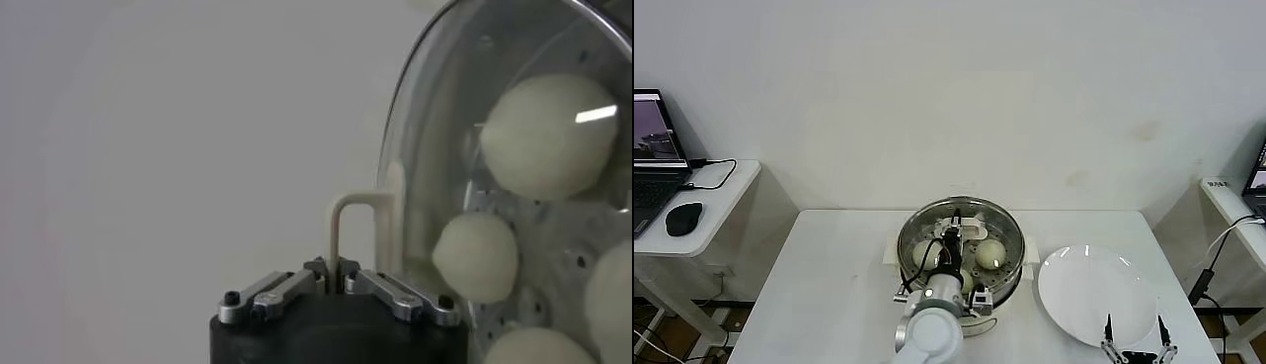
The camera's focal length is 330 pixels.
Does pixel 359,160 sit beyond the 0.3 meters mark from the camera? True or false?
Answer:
True
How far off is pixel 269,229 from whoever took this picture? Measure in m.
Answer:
Approx. 0.499 meters
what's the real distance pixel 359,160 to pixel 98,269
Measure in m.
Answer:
Approx. 0.430 meters
